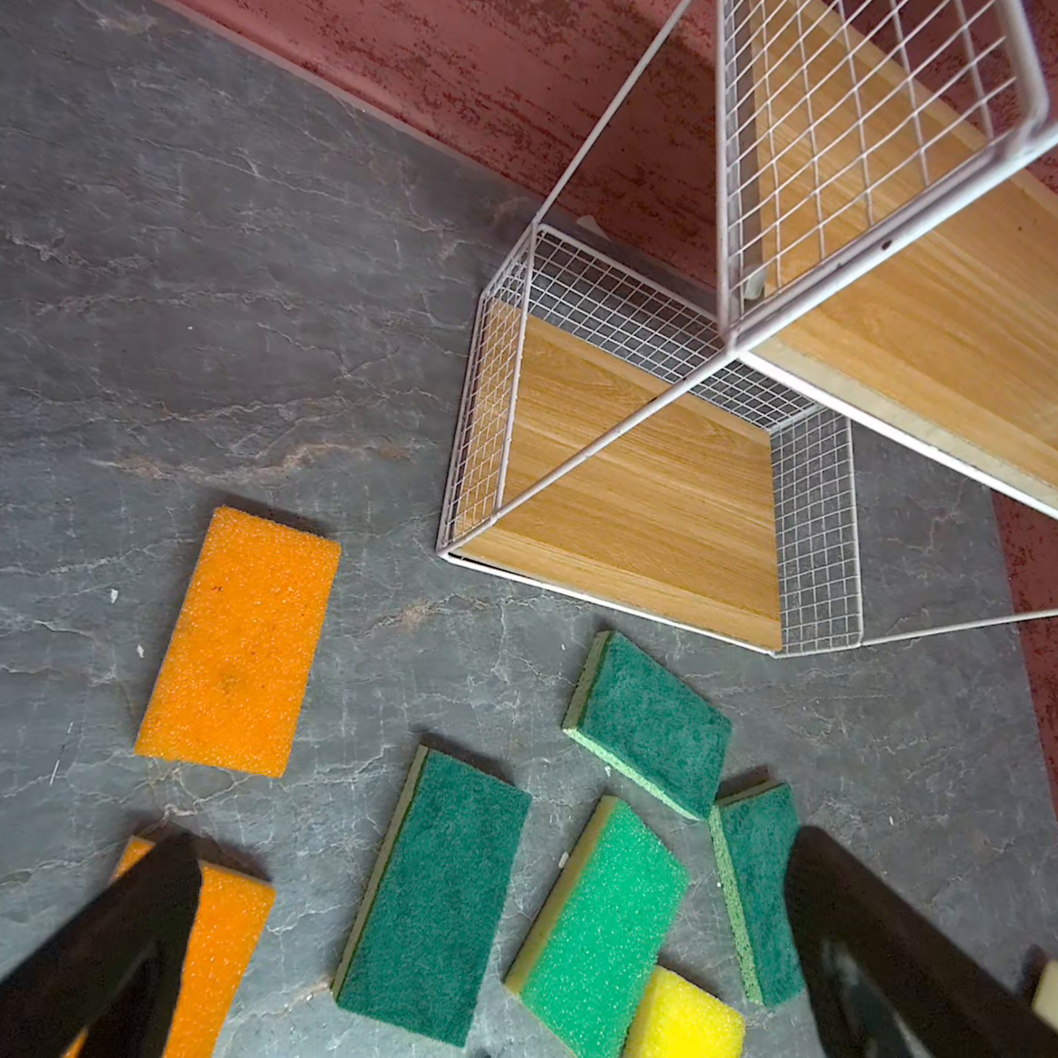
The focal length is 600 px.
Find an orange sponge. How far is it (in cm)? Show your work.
Pixel: (248, 629)
Edges: (175, 627), (309, 671)
Apparent span = sqrt((309 - 175)^2 + (671 - 627)^2) = 141 px
Real span ≈ 6.7 cm
Depth = focal length * real span / apparent span = 600 * 6.7 / 141 = 28.5 cm
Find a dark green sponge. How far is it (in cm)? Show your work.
Pixel: (642, 721)
Edges: (581, 675), (720, 774)
Apparent span = sqrt((720 - 581)^2 + (774 - 675)^2) = 171 px
Real span ≈ 12.1 cm
Depth = focal length * real span / apparent span = 600 * 12.1 / 171 = 42.5 cm
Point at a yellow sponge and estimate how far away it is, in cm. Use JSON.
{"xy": [683, 1023], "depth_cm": 35.1}
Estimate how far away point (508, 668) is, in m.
0.382
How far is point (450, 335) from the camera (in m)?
0.432
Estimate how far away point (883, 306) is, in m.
0.208
